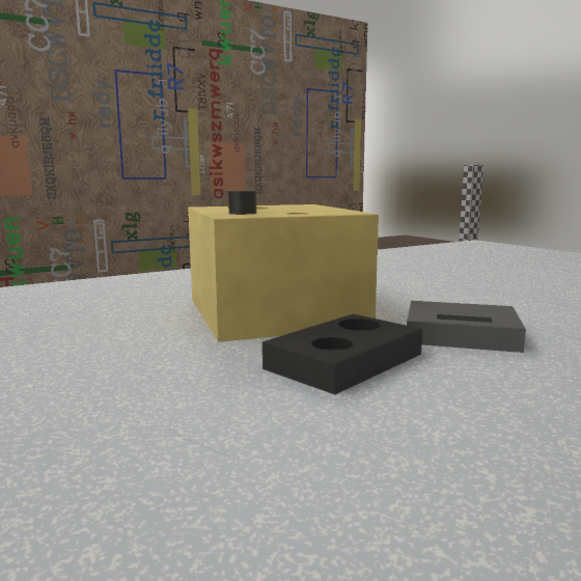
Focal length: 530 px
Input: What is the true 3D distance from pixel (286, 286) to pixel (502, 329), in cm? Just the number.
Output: 13.3
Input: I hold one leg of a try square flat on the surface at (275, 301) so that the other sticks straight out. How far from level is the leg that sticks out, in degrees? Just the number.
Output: 0
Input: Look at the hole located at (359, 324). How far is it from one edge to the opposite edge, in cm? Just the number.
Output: 2.5
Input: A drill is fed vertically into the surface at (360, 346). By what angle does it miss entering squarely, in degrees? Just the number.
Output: 0
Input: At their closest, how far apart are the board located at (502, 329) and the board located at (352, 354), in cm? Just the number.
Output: 1.1
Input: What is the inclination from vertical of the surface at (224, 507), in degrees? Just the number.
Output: 90
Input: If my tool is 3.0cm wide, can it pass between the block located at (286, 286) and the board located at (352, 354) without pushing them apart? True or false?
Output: false
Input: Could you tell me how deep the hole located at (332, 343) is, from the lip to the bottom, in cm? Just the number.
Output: 0.6
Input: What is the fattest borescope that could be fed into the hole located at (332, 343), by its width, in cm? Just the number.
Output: 2.2
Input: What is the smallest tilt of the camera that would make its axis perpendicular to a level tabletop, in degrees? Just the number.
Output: 78
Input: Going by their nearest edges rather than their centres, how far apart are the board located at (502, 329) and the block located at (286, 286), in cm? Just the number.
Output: 2.3
